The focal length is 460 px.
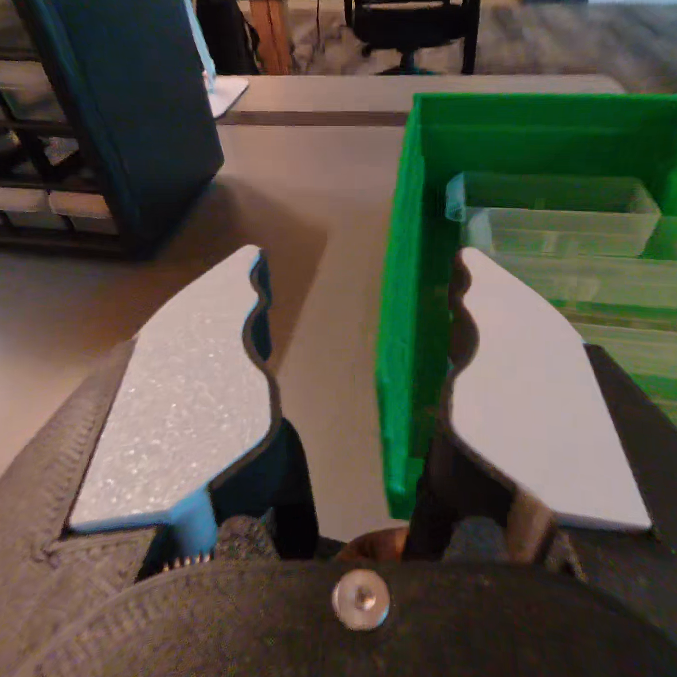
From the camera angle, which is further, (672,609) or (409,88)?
(409,88)

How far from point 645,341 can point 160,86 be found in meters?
0.385

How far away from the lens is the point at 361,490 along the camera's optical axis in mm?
243

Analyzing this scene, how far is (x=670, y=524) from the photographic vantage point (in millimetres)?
63

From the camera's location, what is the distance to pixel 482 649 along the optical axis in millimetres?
50

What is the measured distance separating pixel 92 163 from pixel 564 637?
35.6 centimetres

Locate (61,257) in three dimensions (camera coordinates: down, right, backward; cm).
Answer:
(-7.1, -23.3, -39.6)

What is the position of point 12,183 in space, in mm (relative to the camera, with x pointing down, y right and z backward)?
(-121, -250, -356)

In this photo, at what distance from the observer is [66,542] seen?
64 mm

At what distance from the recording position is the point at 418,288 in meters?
0.329

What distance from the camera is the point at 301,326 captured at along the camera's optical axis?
1.060ft

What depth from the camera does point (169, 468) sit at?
0.072m

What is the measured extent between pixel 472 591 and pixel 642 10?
497.3 centimetres

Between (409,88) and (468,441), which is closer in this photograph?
(468,441)

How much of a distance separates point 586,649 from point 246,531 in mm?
40

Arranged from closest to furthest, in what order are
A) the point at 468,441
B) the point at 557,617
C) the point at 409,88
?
the point at 557,617
the point at 468,441
the point at 409,88

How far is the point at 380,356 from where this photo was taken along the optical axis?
0.169 m

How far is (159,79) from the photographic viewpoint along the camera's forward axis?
1.156 ft

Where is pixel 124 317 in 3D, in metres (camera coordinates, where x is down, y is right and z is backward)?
(-0.017, -0.153, -0.341)

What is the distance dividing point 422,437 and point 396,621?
0.689ft

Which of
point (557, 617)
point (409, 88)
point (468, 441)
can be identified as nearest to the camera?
point (557, 617)

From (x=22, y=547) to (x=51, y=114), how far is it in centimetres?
33.4
